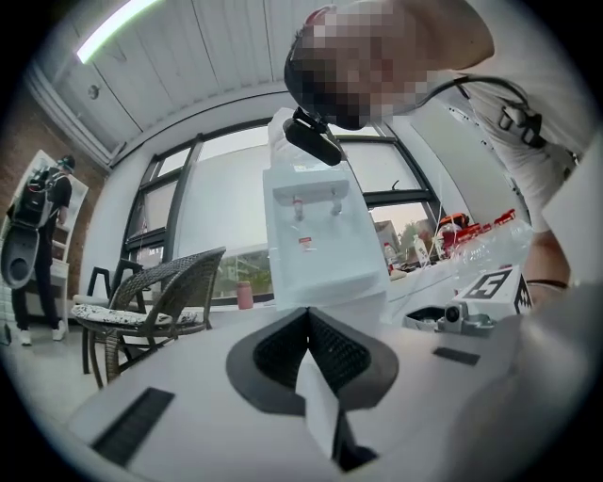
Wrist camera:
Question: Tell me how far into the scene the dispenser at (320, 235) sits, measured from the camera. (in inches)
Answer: 15.6 inches.

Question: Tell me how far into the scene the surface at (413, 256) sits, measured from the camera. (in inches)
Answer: 42.0 inches.

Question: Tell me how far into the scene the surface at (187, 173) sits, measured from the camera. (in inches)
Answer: 50.0 inches.

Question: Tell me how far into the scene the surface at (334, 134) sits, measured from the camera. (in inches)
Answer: 58.7 inches.

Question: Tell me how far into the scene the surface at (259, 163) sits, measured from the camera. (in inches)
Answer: 52.1 inches.

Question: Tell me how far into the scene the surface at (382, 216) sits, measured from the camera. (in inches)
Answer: 45.7 inches.

